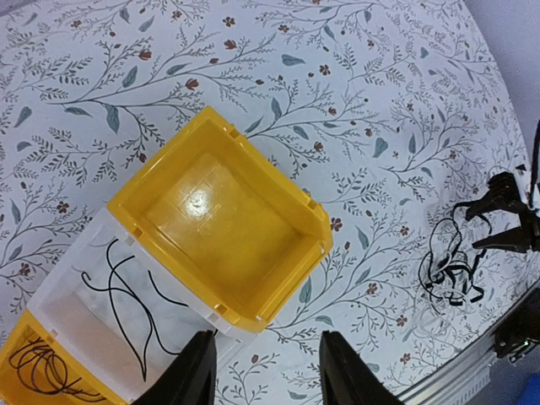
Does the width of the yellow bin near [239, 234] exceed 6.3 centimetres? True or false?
True
